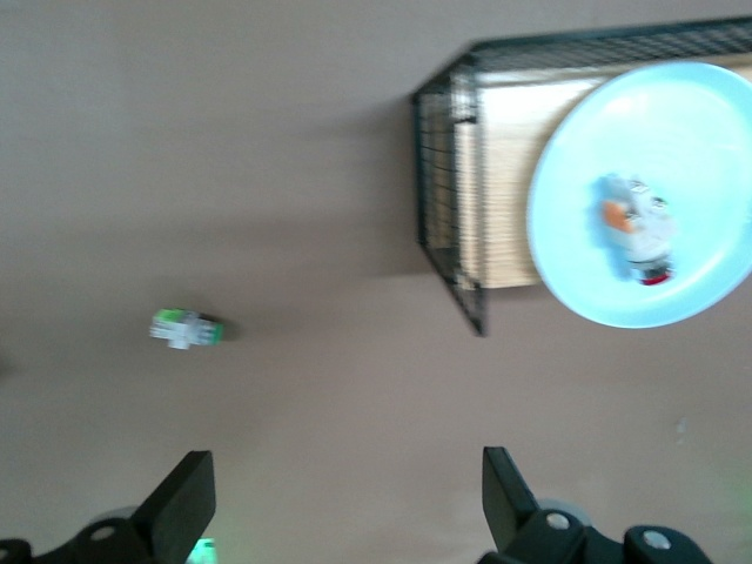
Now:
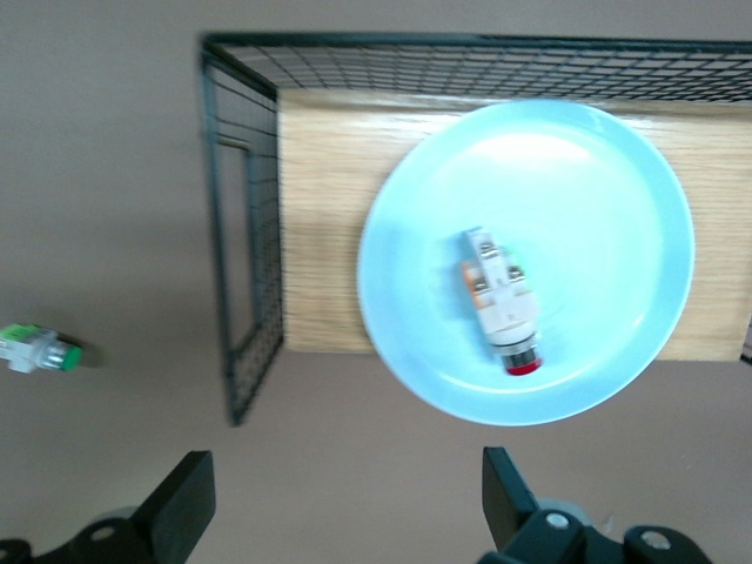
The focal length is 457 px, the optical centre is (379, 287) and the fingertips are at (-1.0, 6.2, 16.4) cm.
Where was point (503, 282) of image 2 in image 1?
[651, 211]
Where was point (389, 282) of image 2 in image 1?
[549, 224]
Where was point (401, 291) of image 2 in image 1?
[557, 231]
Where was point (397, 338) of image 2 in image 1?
[555, 268]
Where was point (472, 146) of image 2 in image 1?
[615, 106]
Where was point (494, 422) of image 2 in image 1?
[629, 326]
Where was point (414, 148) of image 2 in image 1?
[570, 112]
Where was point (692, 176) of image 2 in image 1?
out of view
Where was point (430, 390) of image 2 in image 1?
[582, 307]
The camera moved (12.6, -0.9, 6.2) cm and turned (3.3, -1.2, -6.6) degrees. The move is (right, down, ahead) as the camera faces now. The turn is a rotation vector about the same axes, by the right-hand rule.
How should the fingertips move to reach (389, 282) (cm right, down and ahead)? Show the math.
Same point in image 1: (549, 224)
Lens distortion: small
Without the rotation = (549, 224) rotated by (-3.3, 1.2, 6.6) degrees = (564, 271)
Disparity in x = 564 - 389 = 175 px
Pixels from centre = 564 - 379 = 185 px
Depth = (focal length · move right - pixels from centre · move ahead) / disparity = (457 · 12.6 - 185 · 6.2) / 175 = (5758.2 - 1147) / 175 = 4611.2 / 175 = 26.3 cm
Right of the camera = (x - centre x) · depth / focal length = (389 - 379) · 26.3 / 457 = 0.6 cm
Down from the camera = (y - centre y) · depth / focal length = (282 - 287) · 26.3 / 457 = -0.3 cm
From the fingertips = (right, down, depth) - fingertips = (0.6, -0.3, 26.3) - (-1.0, 6.2, 16.4) = (1.6, -6.5, 9.9) cm
Between the fingers? no
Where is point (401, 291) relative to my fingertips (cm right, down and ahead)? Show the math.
Same point in image 1: (557, 231)
Lens distortion: small
Without the rotation = (557, 231) rotated by (-3.3, 1.2, 6.6) degrees = (571, 279)
Disparity in x = 571 - 401 = 170 px
Pixels from centre = 571 - 379 = 192 px
Depth = (focal length · move right - pixels from centre · move ahead) / disparity = (457 · 12.6 - 192 · 6.2) / 170 = (5758.2 - 1190.4) / 170 = 4567.8 / 170 = 26.9 cm
Right of the camera = (x - centre x) · depth / focal length = (401 - 379) · 26.9 / 457 = 1.3 cm
Down from the camera = (y - centre y) · depth / focal length = (291 - 287) · 26.9 / 457 = 0.2 cm
From the fingertips = (right, down, depth) - fingertips = (1.3, 0.2, 26.9) - (-1.0, 6.2, 16.4) = (2.3, -6.0, 10.5) cm
Between the fingers? no
